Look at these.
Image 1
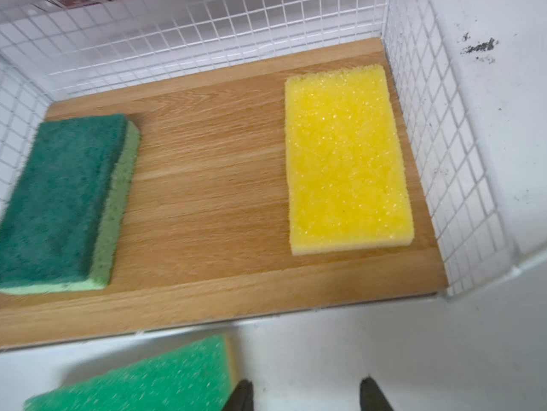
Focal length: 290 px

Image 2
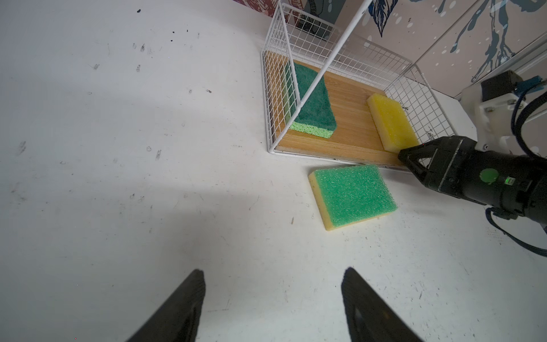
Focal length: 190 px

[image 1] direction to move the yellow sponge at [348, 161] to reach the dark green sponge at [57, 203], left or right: left
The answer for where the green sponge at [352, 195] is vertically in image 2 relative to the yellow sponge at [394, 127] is down.
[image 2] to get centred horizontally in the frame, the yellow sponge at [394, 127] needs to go left.
